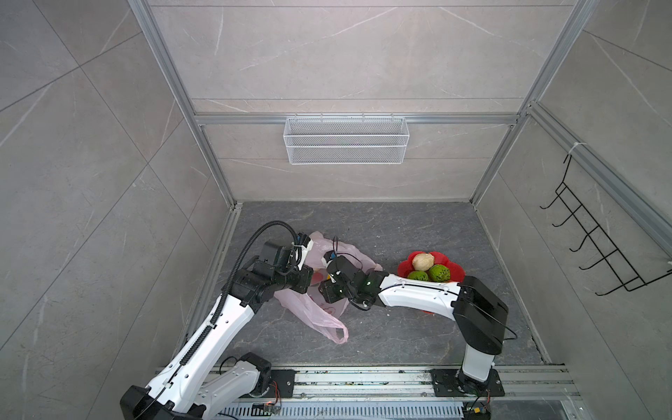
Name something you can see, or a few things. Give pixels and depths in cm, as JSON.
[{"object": "black wire hook rack", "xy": [631, 280], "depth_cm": 59.4}]
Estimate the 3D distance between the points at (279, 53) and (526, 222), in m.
1.039
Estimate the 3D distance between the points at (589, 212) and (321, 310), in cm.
78.4
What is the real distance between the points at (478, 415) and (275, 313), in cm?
68.0
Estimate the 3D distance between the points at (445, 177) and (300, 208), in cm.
68.5
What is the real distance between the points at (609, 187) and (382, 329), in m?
0.723
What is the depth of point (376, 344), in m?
0.822
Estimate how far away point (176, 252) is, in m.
0.862
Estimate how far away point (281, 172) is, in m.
1.141
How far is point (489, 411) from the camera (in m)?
0.716
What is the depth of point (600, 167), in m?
0.652
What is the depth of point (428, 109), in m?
0.928
